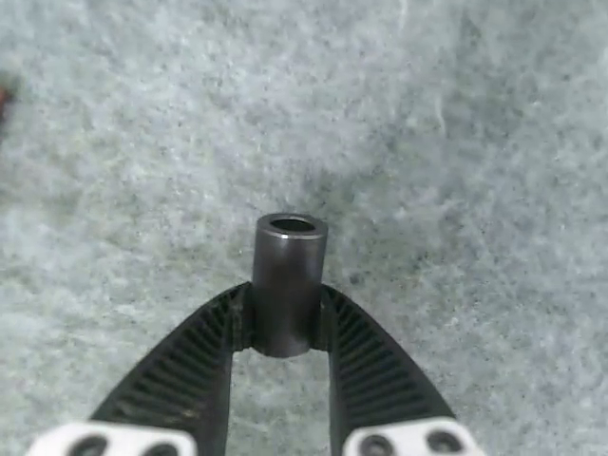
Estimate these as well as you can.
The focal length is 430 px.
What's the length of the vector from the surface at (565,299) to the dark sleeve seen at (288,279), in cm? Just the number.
10.0
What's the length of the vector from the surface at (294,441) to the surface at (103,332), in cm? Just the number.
7.3
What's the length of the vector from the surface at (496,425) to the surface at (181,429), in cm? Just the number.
12.4
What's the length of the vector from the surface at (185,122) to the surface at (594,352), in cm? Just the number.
16.0
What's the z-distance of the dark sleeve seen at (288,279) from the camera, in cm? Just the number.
11.2
